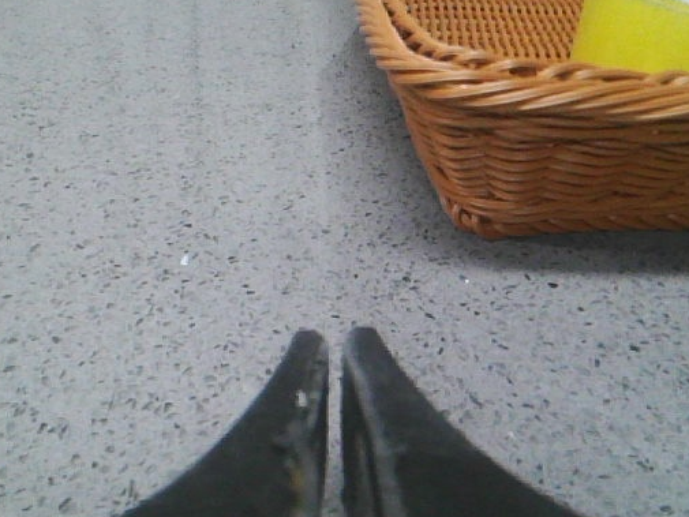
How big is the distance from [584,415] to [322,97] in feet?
0.63

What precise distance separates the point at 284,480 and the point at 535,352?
0.427 feet

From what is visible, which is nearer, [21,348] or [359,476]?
[359,476]

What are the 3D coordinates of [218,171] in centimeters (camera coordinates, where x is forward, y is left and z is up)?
(25.3, 4.8, 3.3)

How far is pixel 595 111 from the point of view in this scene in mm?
166

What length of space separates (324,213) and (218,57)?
15.1 centimetres

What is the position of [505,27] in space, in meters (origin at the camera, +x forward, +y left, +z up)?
(0.371, -0.090, 0.129)

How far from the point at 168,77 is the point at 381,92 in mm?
103

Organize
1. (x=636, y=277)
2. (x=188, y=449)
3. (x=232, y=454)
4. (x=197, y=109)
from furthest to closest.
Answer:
(x=197, y=109) → (x=636, y=277) → (x=188, y=449) → (x=232, y=454)

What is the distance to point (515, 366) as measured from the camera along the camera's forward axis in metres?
0.18

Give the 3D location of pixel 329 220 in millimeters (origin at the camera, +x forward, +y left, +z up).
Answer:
(230, 5, 13)

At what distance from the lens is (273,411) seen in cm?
8.8

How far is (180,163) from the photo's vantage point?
256mm

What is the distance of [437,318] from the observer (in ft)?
0.64

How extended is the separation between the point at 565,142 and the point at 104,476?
0.465 feet

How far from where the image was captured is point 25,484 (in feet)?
0.48

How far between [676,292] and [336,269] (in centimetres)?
10.4

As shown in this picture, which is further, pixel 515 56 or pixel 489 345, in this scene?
pixel 515 56

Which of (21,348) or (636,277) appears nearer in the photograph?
(21,348)

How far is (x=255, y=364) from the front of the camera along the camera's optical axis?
0.18m

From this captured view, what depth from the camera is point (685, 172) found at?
7.82 inches

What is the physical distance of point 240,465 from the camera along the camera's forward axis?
73mm

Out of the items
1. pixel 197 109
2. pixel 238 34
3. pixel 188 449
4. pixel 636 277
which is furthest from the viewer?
pixel 238 34
